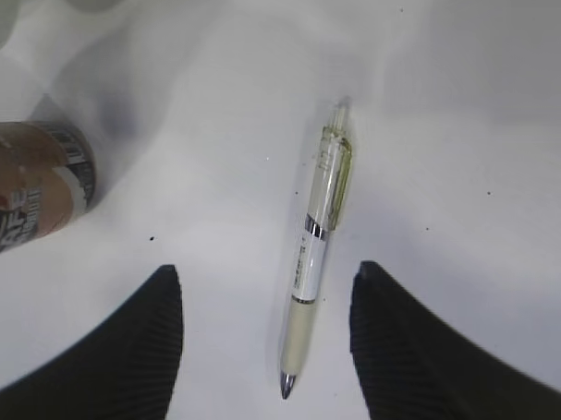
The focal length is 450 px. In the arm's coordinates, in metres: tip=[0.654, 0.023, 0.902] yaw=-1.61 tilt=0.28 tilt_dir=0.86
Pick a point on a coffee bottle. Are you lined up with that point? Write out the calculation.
Coffee bottle: pixel (25, 198)
Spot straight below the gripper: (306, 180)
Gap right in the picture: about -0.108 m
Gap up in the picture: about 0.001 m
Picture right, in the arm's axes = (cos(yaw), sin(yaw)) = (cos(-1.61), sin(-1.61)) = (-0.039, -0.999)
Picture up, in the arm's axes = (-sin(yaw), cos(yaw)) = (0.999, -0.039)
Move = gap right * picture right + gap up * picture up = -0.108 * (-0.039, -0.999) + 0.001 * (0.999, -0.039) = (0.005, 0.108) m
Goal = tip + move = (0.654, 0.023) + (0.005, 0.108) = (0.659, 0.131) m
Length of the move = sqrt(0.005^2 + 0.108^2) = 0.108 m
Lined up (within 0.02 m)? 0.108 >= 0.02, so no
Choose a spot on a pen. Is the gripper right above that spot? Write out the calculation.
Pen: pixel (320, 241)
Spot straight below the gripper: (306, 180)
Gap right in the picture: about 0.008 m
Gap up in the picture: about -0.028 m
Picture right, in the arm's axes = (cos(yaw), sin(yaw)) = (cos(-1.61), sin(-1.61)) = (-0.039, -0.999)
Picture up, in the arm's axes = (-sin(yaw), cos(yaw)) = (0.999, -0.039)
Move = gap right * picture right + gap up * picture up = 0.008 * (-0.039, -0.999) + (-0.028) * (0.999, -0.039) = (-0.028, -0.007) m
Goal = tip + move = (0.654, 0.023) + (-0.028, -0.007) = (0.626, 0.016) m
Length of the move = sqrt((-0.028)^2 + (-0.007)^2) = 0.029 m
Lined up (within 0.02 m)? 0.029 >= 0.02, so no
